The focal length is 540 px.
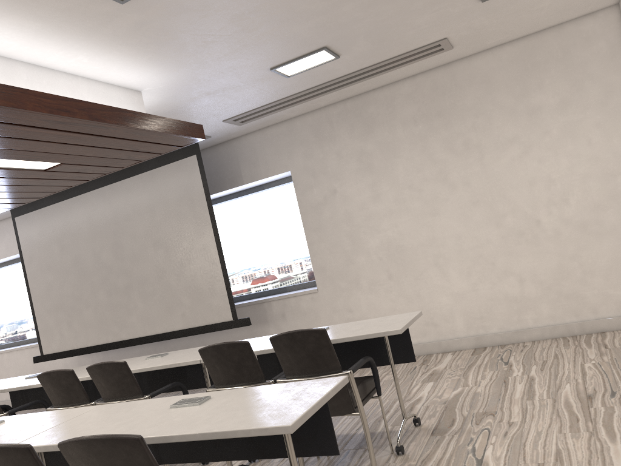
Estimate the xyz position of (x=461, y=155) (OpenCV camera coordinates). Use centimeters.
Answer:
(156, -80, 553)

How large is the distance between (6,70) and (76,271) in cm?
419

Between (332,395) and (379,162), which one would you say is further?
(379,162)

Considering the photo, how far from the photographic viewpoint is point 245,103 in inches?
209

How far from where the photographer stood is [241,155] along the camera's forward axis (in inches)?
260

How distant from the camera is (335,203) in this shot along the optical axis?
614cm

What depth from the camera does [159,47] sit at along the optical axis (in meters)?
3.63

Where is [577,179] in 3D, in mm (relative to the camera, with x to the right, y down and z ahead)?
(2534, -507, 5114)

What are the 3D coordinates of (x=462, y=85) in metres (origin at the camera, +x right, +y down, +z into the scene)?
(1.55, -1.51, 5.49)

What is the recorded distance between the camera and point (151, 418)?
2.43m

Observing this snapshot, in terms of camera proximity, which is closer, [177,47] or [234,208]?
[177,47]

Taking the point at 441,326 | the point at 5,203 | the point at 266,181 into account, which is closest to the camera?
the point at 5,203

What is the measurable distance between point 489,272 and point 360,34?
2.75 meters

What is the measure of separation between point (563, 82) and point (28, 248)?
6835 millimetres

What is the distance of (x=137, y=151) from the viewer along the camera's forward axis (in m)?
4.38

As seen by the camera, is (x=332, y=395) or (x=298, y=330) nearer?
(x=332, y=395)

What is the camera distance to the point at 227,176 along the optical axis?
6704 millimetres

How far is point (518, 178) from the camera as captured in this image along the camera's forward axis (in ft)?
17.5

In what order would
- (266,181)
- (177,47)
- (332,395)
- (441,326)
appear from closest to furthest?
1. (332,395)
2. (177,47)
3. (441,326)
4. (266,181)

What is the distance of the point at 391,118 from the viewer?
581 centimetres

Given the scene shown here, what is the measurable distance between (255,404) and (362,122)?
167 inches

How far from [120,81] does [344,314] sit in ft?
11.4

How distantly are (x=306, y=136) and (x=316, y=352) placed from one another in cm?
362
